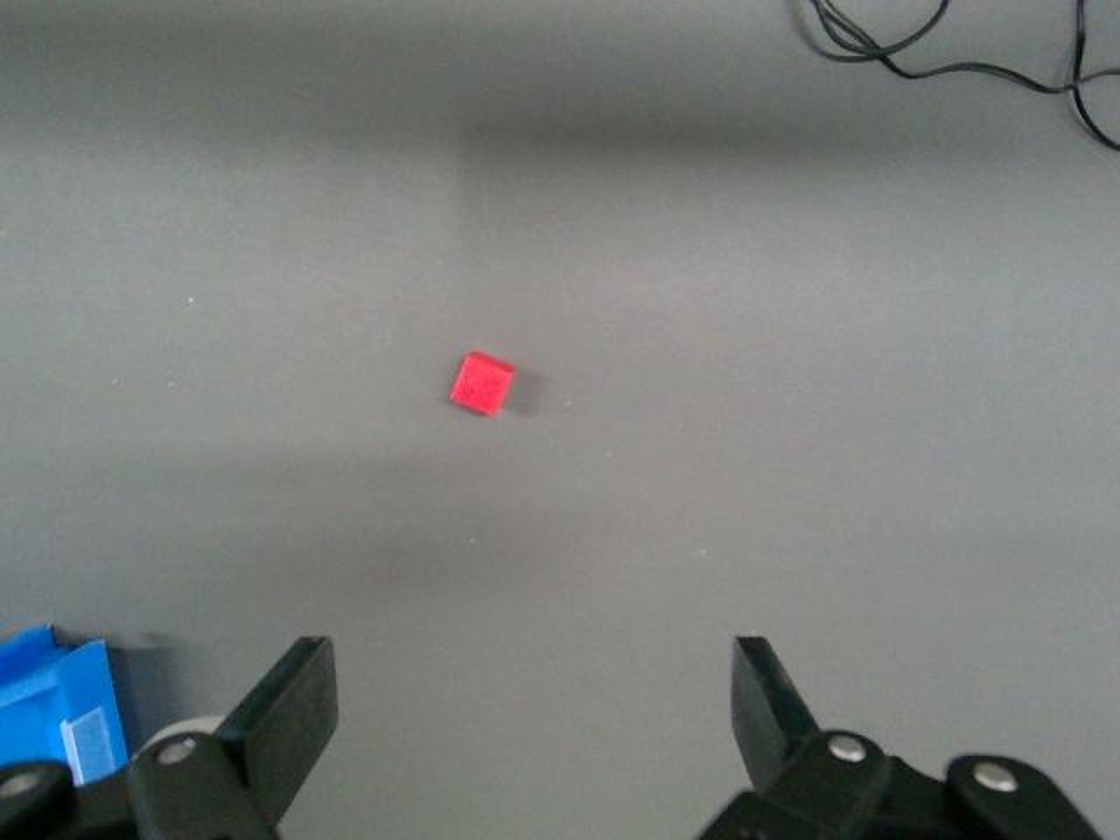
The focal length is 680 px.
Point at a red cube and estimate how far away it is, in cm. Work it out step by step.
Position in the image: (483, 380)
Edge pixels: (473, 408), (493, 357)
Apparent span = √((493 − 473)² + (408 − 357)²) = 55 px
Real span ≈ 4.1 cm
Depth = focal length × real span / apparent span = 680 × 4.1 / 55 = 50.7 cm
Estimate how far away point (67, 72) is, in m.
0.495
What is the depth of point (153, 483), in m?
0.549
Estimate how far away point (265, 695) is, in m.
0.123
